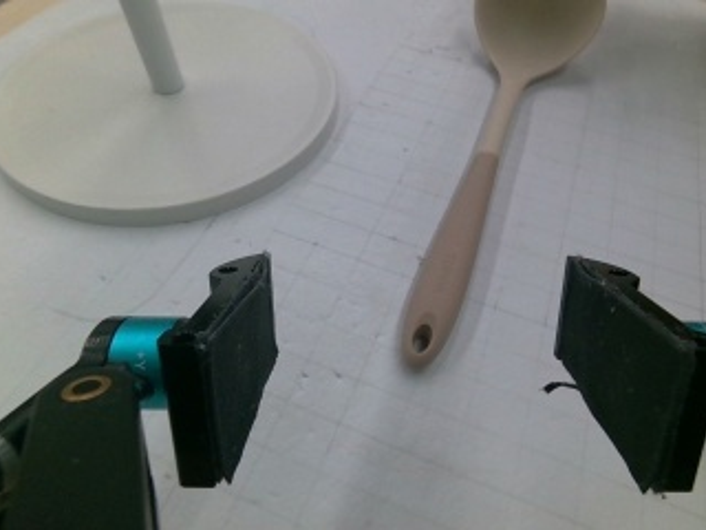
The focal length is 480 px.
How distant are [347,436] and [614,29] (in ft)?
1.277

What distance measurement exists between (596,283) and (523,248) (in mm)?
161

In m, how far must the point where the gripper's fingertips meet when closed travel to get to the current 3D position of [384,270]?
0.126

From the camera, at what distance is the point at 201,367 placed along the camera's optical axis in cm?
7.3

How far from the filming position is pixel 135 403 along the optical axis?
0.066 metres

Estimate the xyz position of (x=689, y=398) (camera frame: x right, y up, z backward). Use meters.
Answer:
(0.050, -0.020, -0.069)

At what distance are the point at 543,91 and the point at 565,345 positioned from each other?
271 millimetres

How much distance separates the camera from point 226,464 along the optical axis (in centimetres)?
7.9

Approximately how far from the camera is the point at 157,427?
0.194m

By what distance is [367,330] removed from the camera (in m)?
0.220

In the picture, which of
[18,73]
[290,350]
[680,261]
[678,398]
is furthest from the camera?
[18,73]

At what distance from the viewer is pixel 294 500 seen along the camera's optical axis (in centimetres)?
17.8

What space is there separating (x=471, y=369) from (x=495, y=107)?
0.594ft

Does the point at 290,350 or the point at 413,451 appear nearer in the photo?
the point at 413,451

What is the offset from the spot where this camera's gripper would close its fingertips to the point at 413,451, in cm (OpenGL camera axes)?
(1.0, -6.6, -7.5)

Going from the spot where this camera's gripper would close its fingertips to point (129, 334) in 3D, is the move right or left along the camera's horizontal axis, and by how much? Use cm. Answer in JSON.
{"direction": "left", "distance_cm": 5.1}

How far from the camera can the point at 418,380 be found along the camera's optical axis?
0.676ft

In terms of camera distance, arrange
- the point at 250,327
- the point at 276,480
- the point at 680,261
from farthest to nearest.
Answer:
the point at 680,261 → the point at 276,480 → the point at 250,327

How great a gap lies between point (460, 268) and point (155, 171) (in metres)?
0.169

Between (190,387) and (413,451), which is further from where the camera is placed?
(413,451)

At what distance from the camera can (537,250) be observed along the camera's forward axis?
0.248 m

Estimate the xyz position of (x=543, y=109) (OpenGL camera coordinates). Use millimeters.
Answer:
(129, 105, -318)

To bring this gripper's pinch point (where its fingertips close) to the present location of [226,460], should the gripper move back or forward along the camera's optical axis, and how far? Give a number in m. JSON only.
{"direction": "back", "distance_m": 0.034}

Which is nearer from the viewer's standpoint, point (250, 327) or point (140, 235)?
point (250, 327)

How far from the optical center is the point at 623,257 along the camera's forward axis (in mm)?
246

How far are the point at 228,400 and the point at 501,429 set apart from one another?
0.483 ft

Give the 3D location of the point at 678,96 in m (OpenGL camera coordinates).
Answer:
(0.233, 0.121, -0.331)
